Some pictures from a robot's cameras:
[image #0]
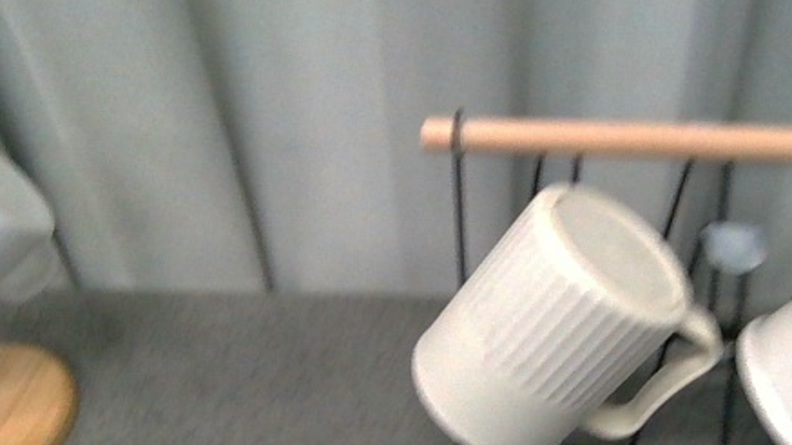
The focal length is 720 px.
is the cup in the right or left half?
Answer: right
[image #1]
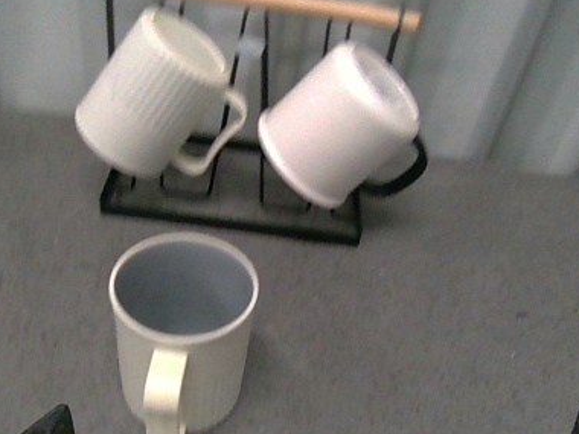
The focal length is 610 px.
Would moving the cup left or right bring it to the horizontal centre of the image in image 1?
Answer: right
